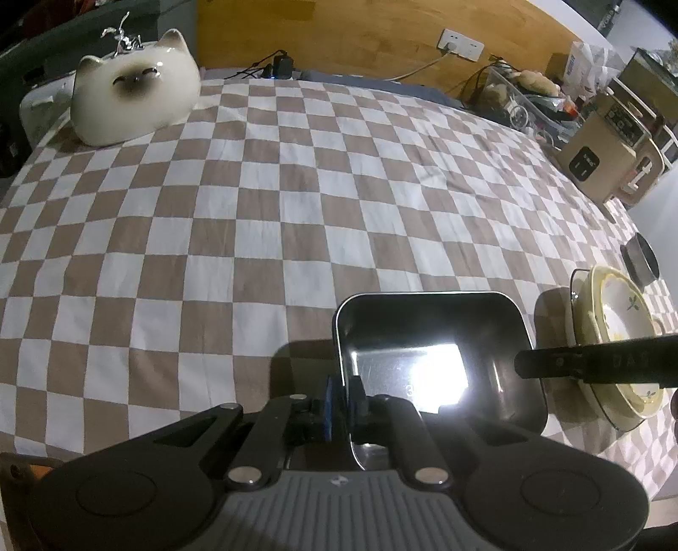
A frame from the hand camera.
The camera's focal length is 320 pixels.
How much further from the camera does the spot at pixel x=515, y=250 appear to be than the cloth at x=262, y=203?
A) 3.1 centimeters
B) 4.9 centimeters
B
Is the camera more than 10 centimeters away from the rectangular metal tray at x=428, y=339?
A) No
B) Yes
B
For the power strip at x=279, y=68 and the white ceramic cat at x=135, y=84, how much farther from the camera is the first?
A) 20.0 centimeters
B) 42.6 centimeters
B
